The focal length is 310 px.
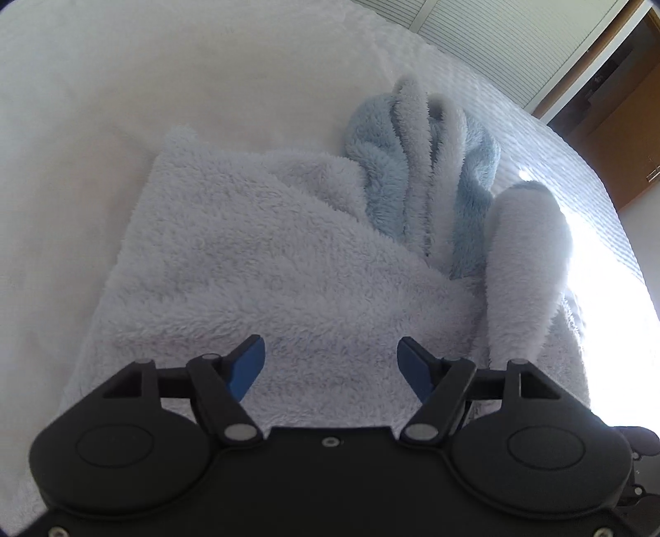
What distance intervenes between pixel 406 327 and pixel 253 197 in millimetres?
169

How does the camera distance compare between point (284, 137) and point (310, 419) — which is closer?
point (310, 419)

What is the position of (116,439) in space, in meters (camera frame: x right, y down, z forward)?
(-0.047, 0.037, 0.048)

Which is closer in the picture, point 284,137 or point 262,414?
point 262,414

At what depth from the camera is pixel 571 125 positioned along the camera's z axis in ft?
6.341

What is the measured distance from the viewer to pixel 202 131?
0.921 feet

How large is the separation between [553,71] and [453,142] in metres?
1.604

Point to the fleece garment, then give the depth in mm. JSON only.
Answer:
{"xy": [264, 256], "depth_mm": 216}

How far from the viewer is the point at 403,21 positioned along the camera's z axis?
3.784ft

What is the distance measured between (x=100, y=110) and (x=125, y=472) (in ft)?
1.067

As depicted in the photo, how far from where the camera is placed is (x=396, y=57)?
62.5 cm

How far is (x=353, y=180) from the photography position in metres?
0.295

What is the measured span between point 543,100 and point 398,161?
68.89 inches

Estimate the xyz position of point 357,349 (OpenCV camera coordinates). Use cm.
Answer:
(2.0, 6.2, 24.0)

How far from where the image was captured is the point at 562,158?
84.4 centimetres

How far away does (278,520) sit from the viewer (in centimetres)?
3.8

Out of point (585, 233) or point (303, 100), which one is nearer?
point (303, 100)

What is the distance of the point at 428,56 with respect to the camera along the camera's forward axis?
2.408 ft
